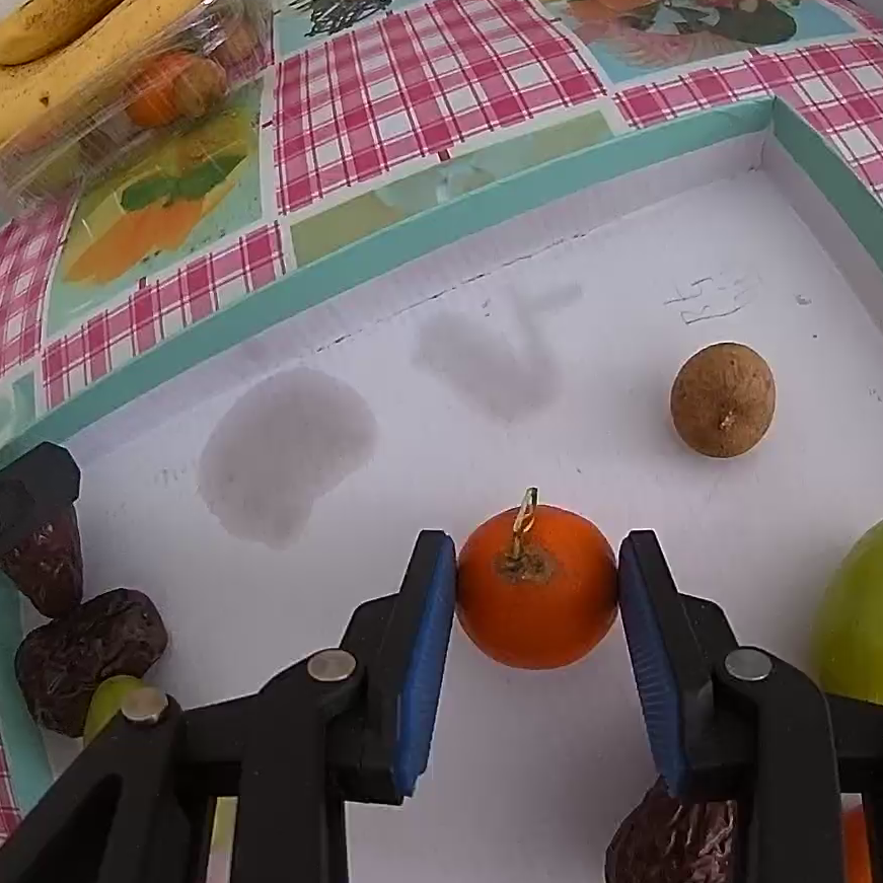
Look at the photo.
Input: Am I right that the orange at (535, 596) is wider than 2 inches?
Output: No
